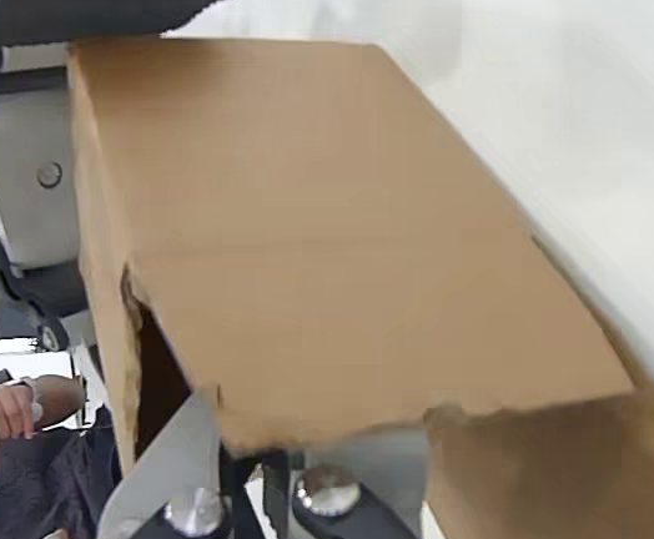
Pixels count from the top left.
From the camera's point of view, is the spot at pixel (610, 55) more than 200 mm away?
No
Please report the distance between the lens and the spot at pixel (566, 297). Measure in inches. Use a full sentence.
The range from the camera to the spot at pixel (566, 297) is 4.3 in.
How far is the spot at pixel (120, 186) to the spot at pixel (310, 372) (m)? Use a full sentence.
As the crow flies, the spot at pixel (120, 186) to the spot at pixel (310, 372) is 0.051 m.
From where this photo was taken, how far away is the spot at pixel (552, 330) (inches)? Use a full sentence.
Along the camera's viewing axis, the spot at pixel (552, 330) is 4.1 in out.
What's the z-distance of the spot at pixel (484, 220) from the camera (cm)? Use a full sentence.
The spot at pixel (484, 220) appears at a camera distance of 12.0 cm.
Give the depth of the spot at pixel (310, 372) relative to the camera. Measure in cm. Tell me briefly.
The depth of the spot at pixel (310, 372) is 9.0 cm.
